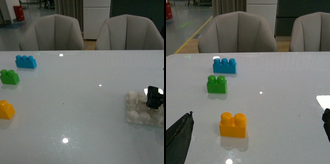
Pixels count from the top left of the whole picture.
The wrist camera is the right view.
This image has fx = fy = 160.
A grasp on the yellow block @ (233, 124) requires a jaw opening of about 6.3 cm.
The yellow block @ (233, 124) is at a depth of 37.7 cm.
